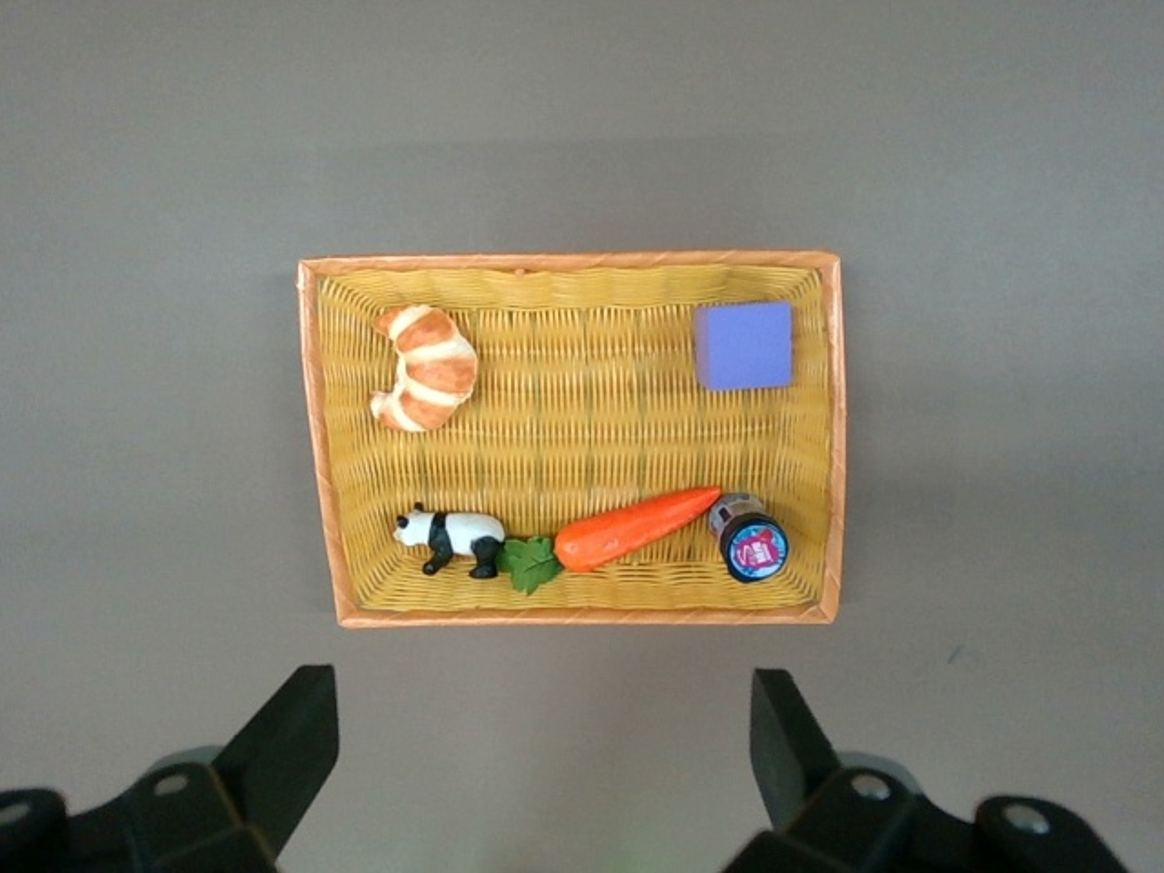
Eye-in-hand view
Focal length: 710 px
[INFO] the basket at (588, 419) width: 27.8cm
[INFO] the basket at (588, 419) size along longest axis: 39.6cm
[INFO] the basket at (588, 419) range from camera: 58.4cm
